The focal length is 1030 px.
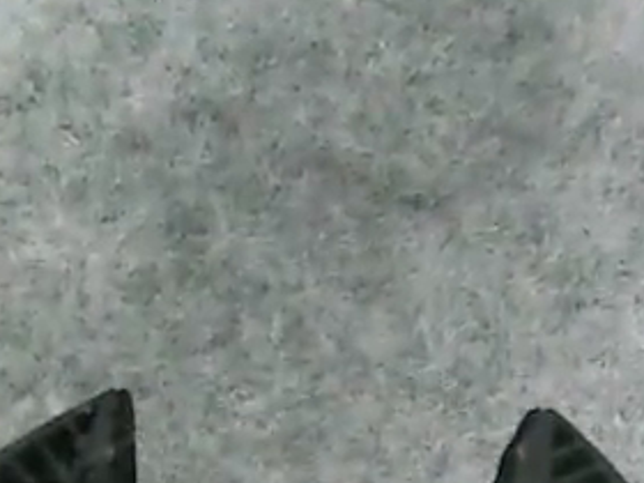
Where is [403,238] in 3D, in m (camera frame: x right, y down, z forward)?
(0.014, -0.001, 0.178)

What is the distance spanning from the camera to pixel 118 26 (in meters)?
0.163

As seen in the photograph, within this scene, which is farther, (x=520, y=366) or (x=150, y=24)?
(x=520, y=366)

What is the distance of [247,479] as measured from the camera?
174 mm

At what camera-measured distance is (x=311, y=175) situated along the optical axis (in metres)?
0.173

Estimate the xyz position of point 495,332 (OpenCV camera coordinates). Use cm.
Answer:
(3.0, 1.6, 18.3)

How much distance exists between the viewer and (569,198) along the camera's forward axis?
0.607ft

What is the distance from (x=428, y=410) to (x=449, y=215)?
0.111 ft

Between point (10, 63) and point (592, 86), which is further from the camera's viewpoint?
point (592, 86)

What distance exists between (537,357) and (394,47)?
0.194 feet

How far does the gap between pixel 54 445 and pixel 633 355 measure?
114 millimetres

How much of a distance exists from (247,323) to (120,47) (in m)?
0.049

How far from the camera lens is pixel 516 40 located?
0.592 feet

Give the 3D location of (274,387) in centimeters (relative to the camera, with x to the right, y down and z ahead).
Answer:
(-0.8, 2.5, 17.4)

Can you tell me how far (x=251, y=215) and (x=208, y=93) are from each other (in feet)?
0.069

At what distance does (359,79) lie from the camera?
0.571 feet

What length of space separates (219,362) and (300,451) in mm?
21

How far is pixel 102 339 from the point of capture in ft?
0.544

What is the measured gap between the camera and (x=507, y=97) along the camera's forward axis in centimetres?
18.1

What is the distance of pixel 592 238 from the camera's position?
18.7cm

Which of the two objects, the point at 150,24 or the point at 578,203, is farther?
the point at 578,203
